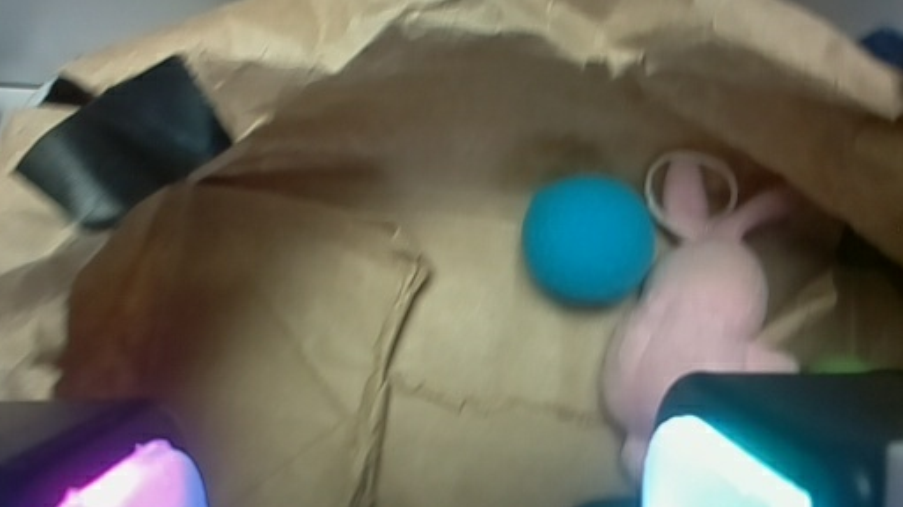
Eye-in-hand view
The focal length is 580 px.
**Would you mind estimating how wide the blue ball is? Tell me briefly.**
Looks like 0.039 m.

